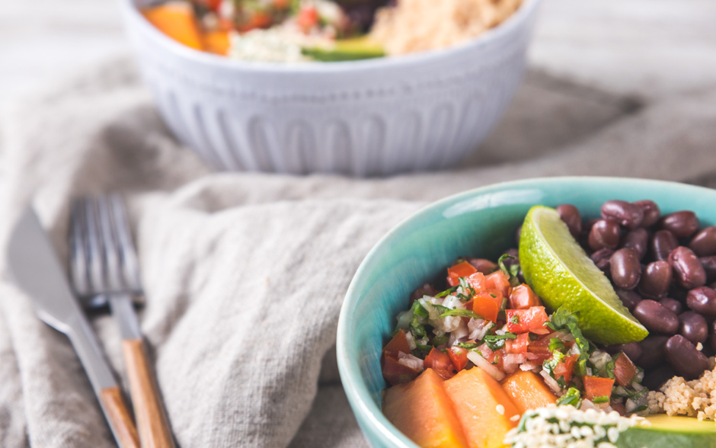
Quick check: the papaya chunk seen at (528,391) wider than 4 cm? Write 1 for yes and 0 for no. 0
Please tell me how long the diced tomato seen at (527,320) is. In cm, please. 1.4 cm
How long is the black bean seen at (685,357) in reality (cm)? 1.6 cm
